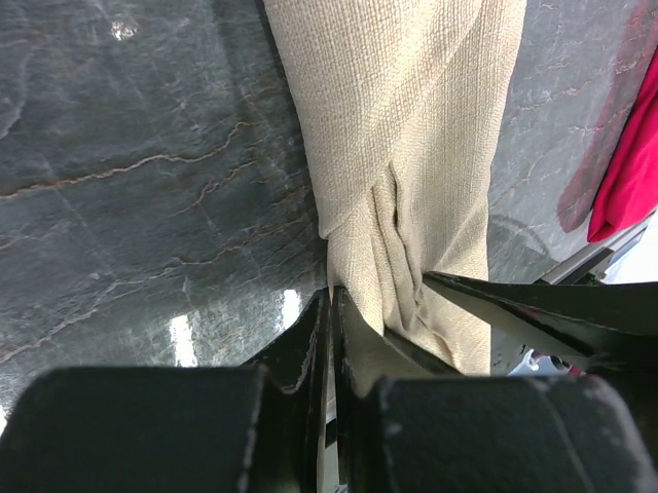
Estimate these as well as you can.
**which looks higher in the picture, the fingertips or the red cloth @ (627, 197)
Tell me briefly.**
In the picture, the red cloth @ (627, 197) appears higher than the fingertips.

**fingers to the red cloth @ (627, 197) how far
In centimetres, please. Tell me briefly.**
From the fingertips, the distance to the red cloth @ (627, 197) comes to 33 cm.

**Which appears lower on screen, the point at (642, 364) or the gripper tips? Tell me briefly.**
The point at (642, 364) is lower in the shot.

